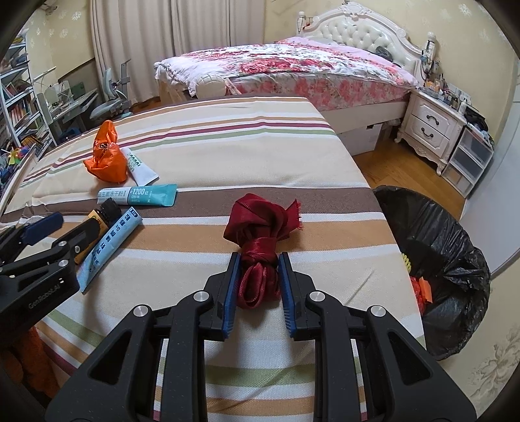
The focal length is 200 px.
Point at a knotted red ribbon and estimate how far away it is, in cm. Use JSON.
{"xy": [260, 233], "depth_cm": 11.7}
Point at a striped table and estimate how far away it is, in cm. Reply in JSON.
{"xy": [227, 136], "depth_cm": 23.1}
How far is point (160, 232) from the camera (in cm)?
14.2
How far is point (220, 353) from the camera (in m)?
0.089
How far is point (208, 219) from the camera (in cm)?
15.0
